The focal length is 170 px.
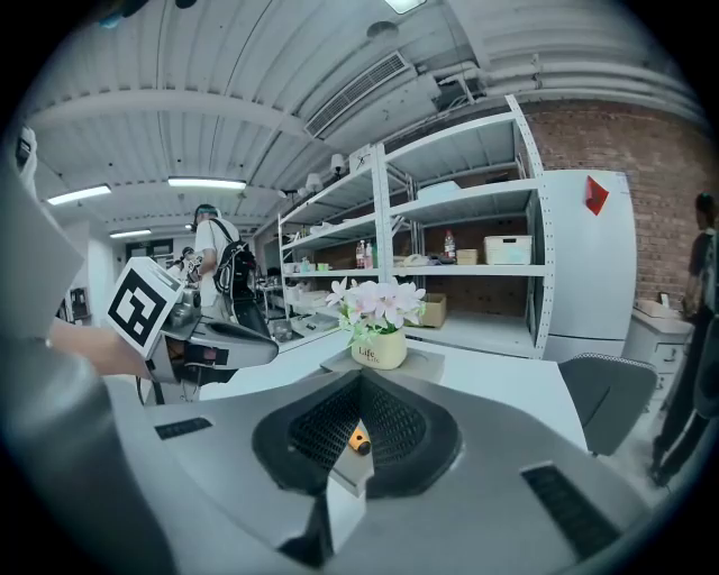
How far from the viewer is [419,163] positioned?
1.124 m

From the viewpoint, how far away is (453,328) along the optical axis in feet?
3.446

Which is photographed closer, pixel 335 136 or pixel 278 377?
pixel 278 377

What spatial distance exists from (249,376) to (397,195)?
1.924 metres

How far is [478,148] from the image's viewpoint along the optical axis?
2.783 ft

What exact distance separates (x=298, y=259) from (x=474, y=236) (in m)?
2.617

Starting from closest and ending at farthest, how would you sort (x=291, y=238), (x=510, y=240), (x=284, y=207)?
(x=510, y=240), (x=291, y=238), (x=284, y=207)

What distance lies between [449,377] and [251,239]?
6420 millimetres

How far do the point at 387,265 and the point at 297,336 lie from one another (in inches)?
75.81

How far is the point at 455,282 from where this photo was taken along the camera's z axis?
1452mm

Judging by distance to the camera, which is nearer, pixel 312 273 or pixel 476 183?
pixel 476 183

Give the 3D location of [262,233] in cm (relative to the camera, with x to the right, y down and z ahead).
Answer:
(-315.1, -173.0, 487.7)

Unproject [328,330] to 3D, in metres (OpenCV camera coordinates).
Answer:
(-0.140, 0.191, 0.722)

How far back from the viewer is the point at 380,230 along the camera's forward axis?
1.196 meters

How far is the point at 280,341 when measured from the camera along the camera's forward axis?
239.1 centimetres

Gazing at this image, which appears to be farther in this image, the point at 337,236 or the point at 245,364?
the point at 337,236

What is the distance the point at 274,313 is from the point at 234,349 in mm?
4208

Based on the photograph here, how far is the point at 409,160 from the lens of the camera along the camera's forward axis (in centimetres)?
107.5

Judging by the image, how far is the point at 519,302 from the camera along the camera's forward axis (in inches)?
42.66

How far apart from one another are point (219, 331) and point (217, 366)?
0.046 metres

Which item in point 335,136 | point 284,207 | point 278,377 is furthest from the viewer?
point 284,207

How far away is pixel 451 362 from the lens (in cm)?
41.2

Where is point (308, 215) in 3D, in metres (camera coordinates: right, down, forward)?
(-0.735, -1.010, 2.228)
